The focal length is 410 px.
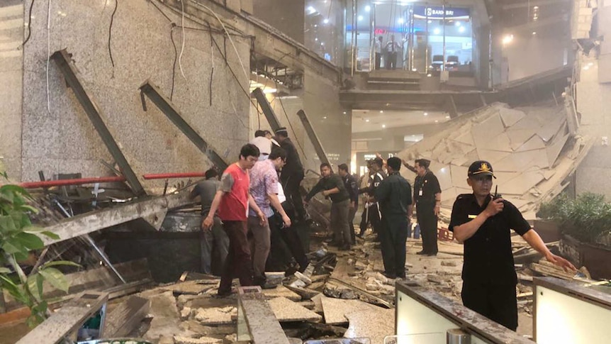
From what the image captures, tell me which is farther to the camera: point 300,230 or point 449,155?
point 449,155

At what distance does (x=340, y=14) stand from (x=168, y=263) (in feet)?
40.9

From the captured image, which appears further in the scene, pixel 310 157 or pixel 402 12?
pixel 402 12

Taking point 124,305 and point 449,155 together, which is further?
point 449,155

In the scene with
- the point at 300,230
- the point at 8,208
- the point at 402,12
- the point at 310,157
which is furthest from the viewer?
the point at 402,12

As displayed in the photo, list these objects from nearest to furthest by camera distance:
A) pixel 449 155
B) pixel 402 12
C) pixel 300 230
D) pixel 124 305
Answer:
pixel 124 305 < pixel 300 230 < pixel 449 155 < pixel 402 12

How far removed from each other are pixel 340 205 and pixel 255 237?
3.32 m

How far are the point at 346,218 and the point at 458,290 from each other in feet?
10.6

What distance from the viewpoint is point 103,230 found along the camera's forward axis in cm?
566

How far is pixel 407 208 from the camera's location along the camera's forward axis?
625 centimetres

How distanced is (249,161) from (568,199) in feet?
22.0

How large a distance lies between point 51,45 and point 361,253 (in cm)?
619

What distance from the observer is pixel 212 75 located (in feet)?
26.3

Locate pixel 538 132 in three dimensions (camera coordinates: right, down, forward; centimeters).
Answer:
(820, -140, 1449)

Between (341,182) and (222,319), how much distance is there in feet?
15.0

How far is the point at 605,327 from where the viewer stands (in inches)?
91.2

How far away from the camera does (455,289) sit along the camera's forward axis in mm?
5629

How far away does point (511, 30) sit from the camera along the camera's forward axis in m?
21.0

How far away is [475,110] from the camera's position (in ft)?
54.0

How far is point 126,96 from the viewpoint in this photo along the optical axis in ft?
20.6

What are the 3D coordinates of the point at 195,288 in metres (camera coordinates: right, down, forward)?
(-1.41, 1.49, 5.29)

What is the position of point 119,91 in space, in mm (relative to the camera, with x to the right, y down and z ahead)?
(-2790, -1201, 6172)

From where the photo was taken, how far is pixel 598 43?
1111 centimetres
